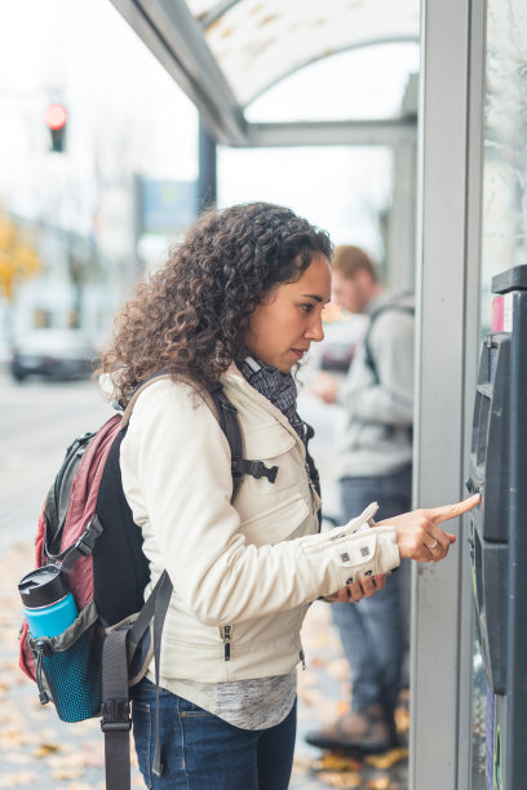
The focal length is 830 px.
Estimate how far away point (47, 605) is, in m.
1.590
